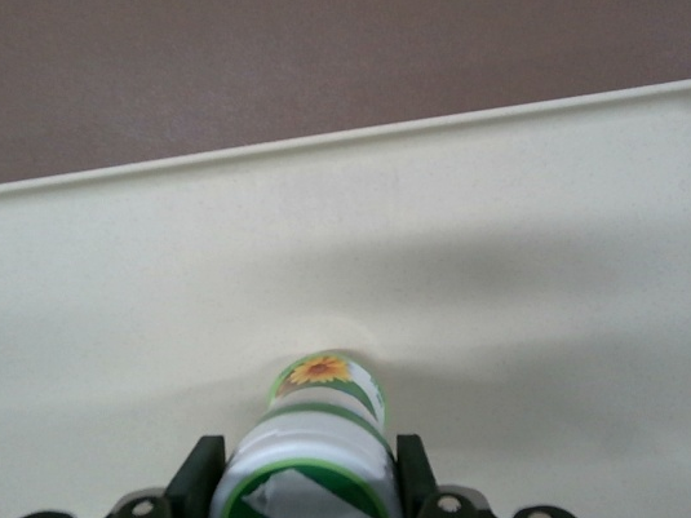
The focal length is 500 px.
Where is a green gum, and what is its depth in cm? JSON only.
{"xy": [306, 494], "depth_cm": 12.8}
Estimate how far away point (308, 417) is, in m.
0.141
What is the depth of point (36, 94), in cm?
20.9
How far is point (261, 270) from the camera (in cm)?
21.6
